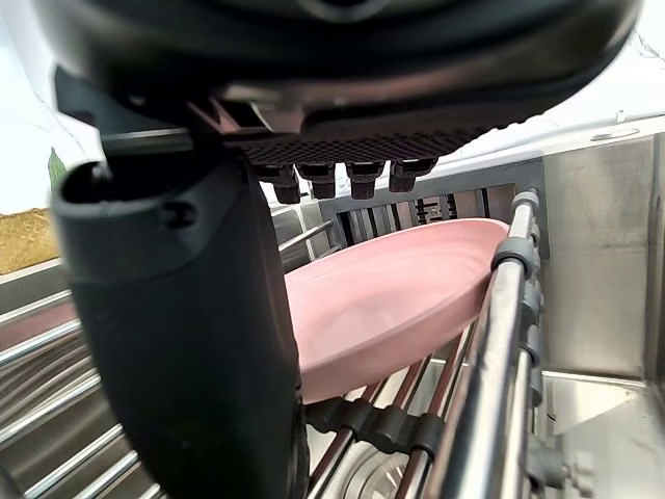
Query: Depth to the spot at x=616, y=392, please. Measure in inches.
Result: Approx. 9.7 inches
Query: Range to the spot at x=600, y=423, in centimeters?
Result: Approx. 23.5 centimeters
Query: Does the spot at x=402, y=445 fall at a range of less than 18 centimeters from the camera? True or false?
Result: True
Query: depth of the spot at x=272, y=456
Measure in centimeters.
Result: Approx. 6.5 centimeters
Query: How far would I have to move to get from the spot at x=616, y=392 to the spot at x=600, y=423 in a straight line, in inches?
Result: Approx. 1.3 inches
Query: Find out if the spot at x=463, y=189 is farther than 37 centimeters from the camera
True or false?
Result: False
